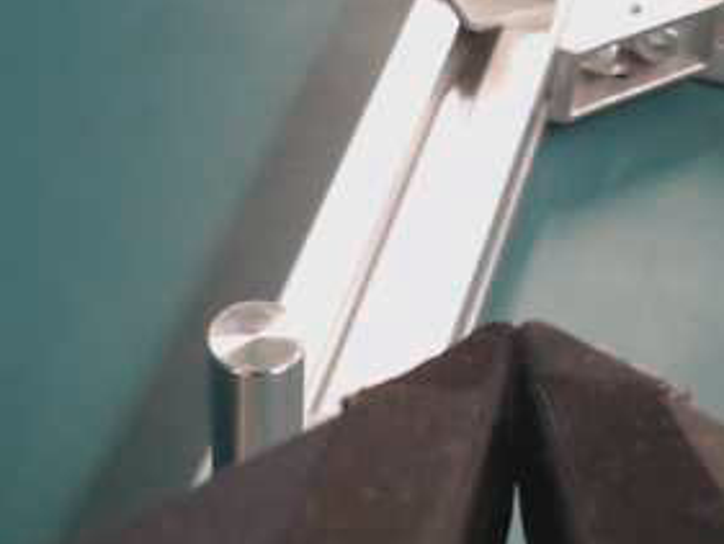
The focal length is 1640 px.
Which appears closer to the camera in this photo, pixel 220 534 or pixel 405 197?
pixel 220 534

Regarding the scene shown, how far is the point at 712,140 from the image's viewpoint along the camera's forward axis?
13.99 inches

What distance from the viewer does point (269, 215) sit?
33.4 centimetres

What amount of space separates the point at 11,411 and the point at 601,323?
112 millimetres

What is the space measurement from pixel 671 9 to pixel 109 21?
126 millimetres

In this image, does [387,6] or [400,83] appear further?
[387,6]

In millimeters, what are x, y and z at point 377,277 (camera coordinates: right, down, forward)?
(3, 1, 287)

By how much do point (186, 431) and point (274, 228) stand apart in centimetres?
18.3

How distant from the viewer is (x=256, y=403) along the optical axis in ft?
0.660

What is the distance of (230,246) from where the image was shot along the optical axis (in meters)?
0.326

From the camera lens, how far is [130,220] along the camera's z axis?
0.330 metres

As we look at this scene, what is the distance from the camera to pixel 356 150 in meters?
0.299

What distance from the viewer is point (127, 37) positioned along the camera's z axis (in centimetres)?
37.2

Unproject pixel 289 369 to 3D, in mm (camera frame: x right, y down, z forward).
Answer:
(-9, 12, 199)

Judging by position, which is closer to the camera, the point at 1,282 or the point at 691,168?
the point at 1,282

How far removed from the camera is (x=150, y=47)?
1.212 ft

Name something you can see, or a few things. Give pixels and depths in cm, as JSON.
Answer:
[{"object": "far-rail pin", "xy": [253, 377], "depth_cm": 19.8}]

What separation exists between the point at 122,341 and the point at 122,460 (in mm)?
175
